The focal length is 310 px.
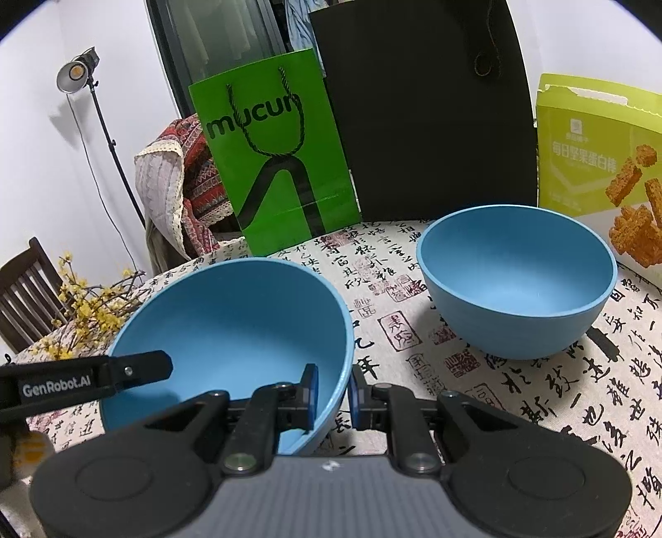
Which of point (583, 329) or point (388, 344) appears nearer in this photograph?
point (583, 329)

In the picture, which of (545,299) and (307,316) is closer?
(307,316)

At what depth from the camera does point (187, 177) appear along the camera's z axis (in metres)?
0.84

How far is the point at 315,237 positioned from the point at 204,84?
28.5 centimetres

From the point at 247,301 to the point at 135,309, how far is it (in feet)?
1.09

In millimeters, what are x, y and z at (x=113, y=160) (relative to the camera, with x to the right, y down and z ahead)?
(-1189, -752, 1235)

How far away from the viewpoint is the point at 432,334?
0.808 feet

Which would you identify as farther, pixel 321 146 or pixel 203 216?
pixel 203 216

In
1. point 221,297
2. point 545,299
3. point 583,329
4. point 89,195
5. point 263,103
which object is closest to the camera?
point 583,329

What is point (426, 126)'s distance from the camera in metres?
0.34

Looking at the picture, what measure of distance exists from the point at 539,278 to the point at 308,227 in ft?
1.07

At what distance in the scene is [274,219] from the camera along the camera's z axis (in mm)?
435

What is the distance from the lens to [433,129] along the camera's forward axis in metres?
0.34

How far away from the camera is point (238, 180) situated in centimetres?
39.1

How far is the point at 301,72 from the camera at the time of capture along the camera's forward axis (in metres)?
0.33

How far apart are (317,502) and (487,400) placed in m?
0.18

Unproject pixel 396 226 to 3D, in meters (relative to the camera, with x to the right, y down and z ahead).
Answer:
(0.091, -0.103, 0.424)

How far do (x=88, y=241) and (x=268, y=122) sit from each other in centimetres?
147.1

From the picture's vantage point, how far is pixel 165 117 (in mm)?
1363

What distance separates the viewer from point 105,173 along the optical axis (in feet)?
4.12

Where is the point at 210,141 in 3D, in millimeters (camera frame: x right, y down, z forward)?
(-163, -211, 351)

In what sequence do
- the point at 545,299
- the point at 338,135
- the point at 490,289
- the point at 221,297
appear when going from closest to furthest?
the point at 221,297 < the point at 545,299 < the point at 490,289 < the point at 338,135

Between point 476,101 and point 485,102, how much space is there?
1.2cm
